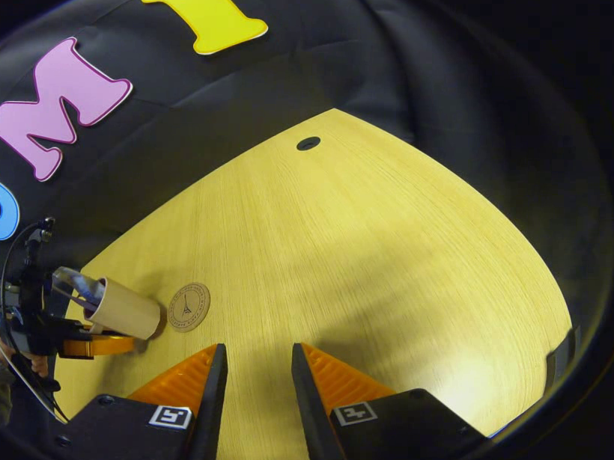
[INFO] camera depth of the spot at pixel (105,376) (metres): 0.269
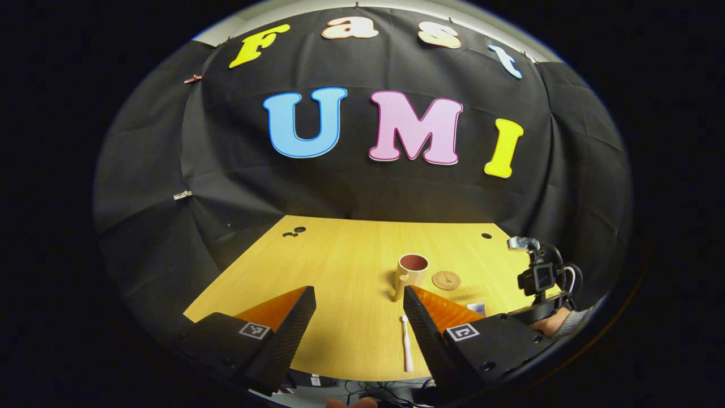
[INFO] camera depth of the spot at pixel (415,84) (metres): 0.486
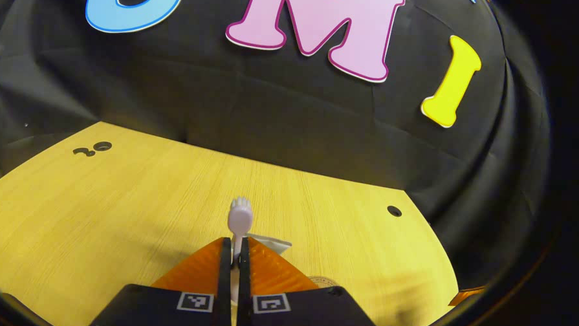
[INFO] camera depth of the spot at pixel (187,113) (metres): 0.435
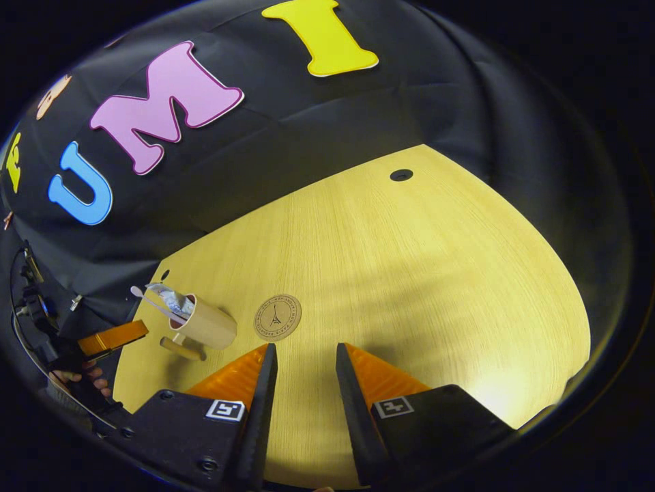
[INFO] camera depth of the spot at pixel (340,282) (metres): 0.348
